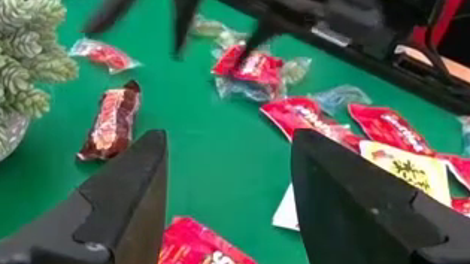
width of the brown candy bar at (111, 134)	0.033 m.
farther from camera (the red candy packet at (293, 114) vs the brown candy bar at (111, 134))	The red candy packet.
